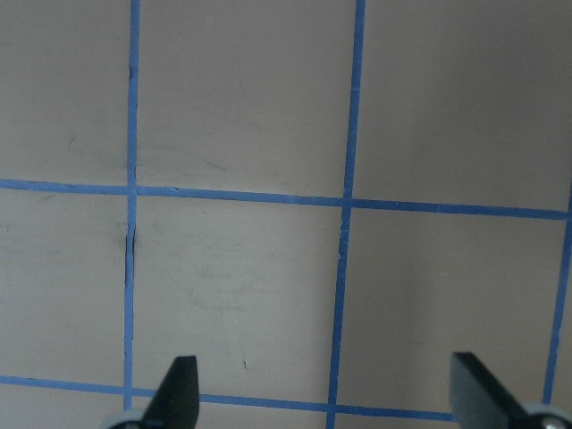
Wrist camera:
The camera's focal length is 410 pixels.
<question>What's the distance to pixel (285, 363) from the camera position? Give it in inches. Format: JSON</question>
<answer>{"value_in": 18.6}</answer>
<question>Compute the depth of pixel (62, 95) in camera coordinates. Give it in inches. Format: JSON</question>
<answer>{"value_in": 17.9}</answer>
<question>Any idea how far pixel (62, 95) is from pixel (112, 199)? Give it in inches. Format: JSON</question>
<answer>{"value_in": 5.0}</answer>
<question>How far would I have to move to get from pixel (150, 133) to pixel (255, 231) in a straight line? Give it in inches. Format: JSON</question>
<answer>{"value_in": 6.2}</answer>
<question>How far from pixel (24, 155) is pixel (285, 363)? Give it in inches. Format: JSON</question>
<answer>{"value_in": 14.9}</answer>
